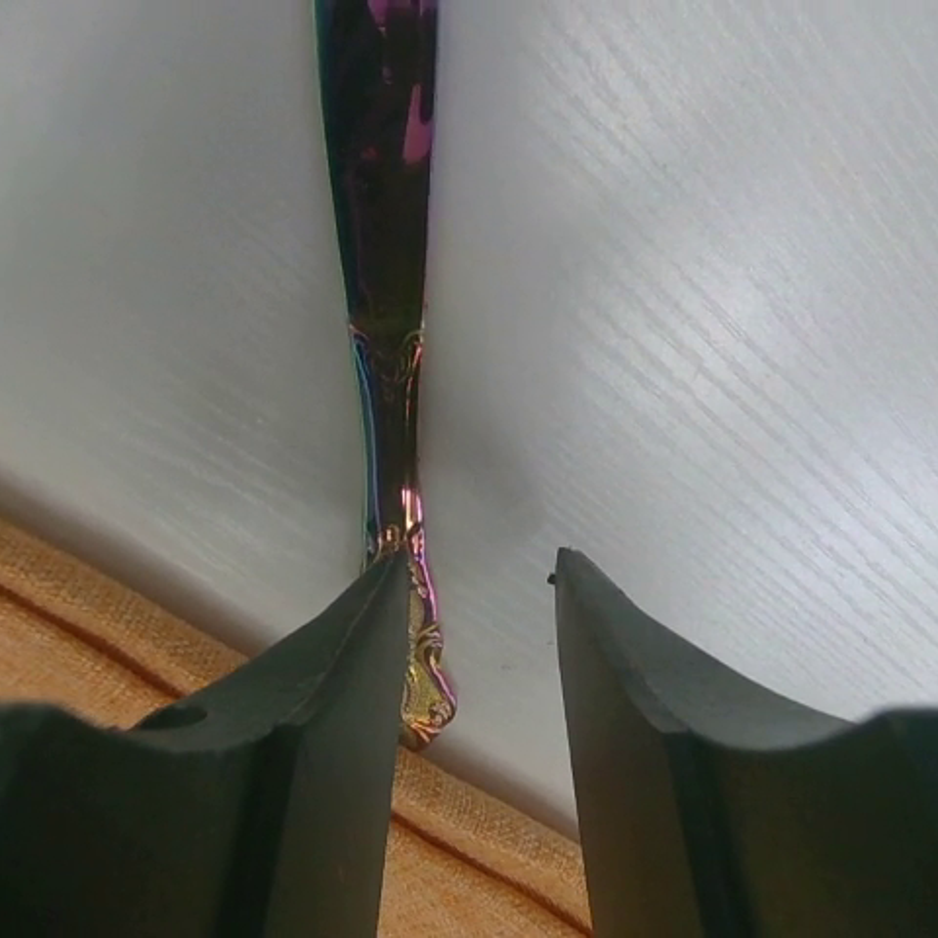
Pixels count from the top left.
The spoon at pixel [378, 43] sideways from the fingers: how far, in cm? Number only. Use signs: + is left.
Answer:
+1.5
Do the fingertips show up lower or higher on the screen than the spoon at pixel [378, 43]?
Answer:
lower
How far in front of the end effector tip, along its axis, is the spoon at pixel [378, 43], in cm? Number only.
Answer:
4.3
